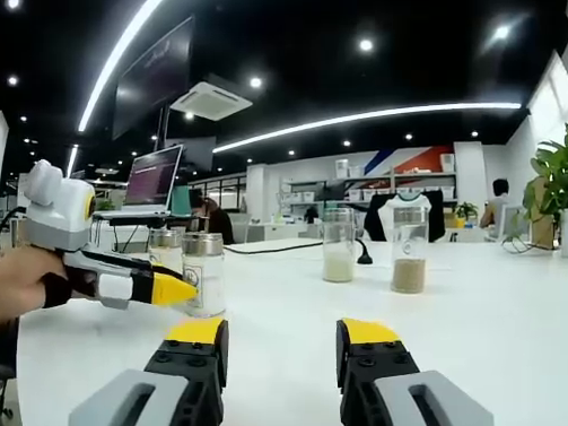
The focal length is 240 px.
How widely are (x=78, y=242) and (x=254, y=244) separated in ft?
2.620

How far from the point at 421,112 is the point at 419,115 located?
124 millimetres

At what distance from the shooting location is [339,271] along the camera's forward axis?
0.376 m

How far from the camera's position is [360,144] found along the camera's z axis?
534.7cm

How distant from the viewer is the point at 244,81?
3.110 m

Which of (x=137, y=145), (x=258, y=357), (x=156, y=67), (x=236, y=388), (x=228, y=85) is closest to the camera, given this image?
(x=236, y=388)

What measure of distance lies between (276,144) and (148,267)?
550.2 centimetres

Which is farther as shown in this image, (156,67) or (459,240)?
(459,240)

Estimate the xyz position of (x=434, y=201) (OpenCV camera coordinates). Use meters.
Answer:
(0.727, -0.056, 0.993)

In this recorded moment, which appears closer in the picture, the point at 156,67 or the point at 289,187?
the point at 156,67

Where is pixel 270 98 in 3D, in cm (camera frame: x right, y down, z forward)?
(-22.1, -189.6, 364.9)

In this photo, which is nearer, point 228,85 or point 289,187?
point 228,85

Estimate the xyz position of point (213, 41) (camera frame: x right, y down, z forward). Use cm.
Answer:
(-80.6, -200.0, 216.4)

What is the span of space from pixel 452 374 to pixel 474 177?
516.3 cm

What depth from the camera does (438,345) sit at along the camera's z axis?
0.146 metres

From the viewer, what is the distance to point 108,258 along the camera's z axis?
0.196m

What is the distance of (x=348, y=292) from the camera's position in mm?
326

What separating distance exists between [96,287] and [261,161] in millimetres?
5816

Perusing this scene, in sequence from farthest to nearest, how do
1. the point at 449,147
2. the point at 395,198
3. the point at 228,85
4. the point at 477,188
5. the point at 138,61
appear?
the point at 449,147 > the point at 477,188 > the point at 228,85 > the point at 395,198 > the point at 138,61

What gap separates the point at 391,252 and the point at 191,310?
25.28 inches

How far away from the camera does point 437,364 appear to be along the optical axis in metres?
0.120

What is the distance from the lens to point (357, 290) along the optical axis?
0.327 m

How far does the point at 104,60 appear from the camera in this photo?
190.4cm
